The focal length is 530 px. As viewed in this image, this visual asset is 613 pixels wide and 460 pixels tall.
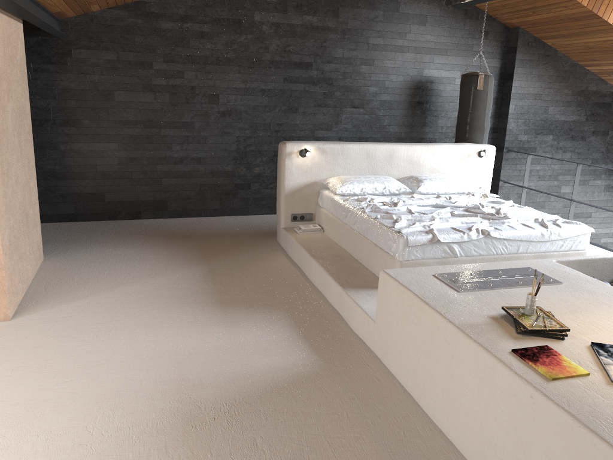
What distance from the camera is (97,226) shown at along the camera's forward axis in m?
6.29

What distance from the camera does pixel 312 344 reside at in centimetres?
357

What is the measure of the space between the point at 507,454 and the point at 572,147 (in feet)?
23.7

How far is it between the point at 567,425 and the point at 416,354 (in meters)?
1.10

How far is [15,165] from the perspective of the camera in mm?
4070

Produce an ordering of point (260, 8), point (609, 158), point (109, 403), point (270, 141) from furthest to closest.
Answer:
point (609, 158)
point (270, 141)
point (260, 8)
point (109, 403)

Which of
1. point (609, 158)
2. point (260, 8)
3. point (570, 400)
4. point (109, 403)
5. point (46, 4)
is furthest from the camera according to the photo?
point (609, 158)

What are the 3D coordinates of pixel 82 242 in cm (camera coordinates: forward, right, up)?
(563, -237, -14)

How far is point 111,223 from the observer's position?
21.1 ft

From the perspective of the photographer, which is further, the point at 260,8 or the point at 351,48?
the point at 351,48

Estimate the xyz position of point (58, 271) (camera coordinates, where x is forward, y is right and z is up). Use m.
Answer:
(4.74, -2.22, -0.38)

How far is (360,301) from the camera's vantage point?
3793 millimetres

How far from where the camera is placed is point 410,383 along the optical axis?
3023 mm

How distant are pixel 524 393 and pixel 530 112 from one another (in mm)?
6693

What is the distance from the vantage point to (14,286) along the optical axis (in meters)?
3.91

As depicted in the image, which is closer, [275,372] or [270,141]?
[275,372]

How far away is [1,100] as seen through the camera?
12.3ft

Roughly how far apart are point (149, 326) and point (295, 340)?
1045 millimetres

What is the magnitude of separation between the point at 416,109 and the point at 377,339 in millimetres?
4831

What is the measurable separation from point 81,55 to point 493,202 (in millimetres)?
4776

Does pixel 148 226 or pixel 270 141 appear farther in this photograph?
pixel 270 141

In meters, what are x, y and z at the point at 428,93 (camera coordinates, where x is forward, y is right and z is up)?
(7.49, 1.72, 1.91)

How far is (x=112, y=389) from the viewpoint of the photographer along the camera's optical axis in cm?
296
